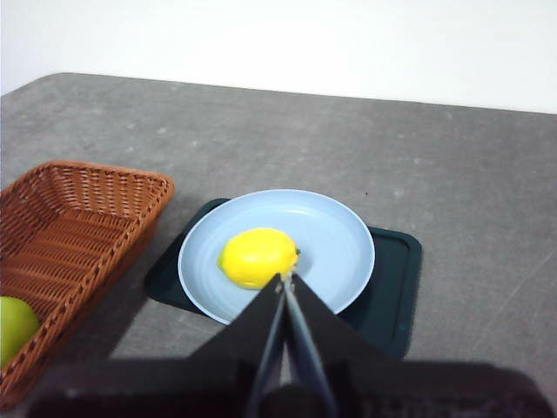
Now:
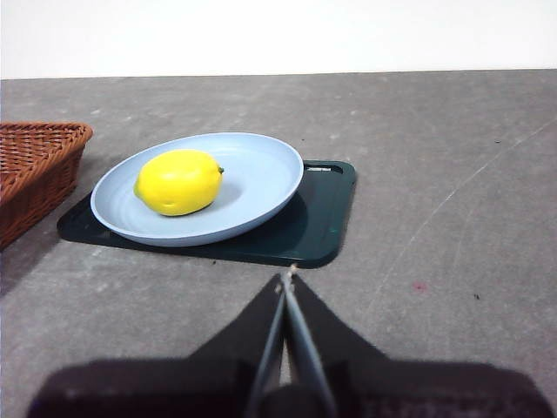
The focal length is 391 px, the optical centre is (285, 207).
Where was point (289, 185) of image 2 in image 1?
[359, 266]
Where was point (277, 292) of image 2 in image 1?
on the gripper
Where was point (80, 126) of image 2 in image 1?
[163, 181]
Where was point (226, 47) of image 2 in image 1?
[288, 64]
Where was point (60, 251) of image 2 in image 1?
[149, 312]
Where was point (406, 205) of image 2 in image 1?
[472, 298]
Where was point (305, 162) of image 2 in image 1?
[372, 230]
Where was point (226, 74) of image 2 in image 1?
[285, 90]
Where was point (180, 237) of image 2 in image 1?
hidden
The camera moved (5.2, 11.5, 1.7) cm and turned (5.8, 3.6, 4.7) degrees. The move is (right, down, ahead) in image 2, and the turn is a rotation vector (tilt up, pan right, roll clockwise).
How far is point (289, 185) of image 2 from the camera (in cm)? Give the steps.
Same point in image 1: (359, 266)
Lens distortion: small
Without the rotation = (359, 266) rotated by (-5.8, -3.6, -4.7) degrees = (341, 301)
Disparity in y = 301 - 185 = 116 px
Pixels from centre = 301 - 207 = 94 px
Depth = (focal length · move down - pixels from centre · move ahead) / disparity = (391 · 11.5 - 94 · 1.7) / 116 = (4496.5 - 159.8) / 116 = 4336.7 / 116 = 37.4 cm
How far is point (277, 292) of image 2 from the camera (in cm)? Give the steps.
Same point in image 1: it moves with the camera, so can't triangulate
Depth by eye ≈ 11.1 cm
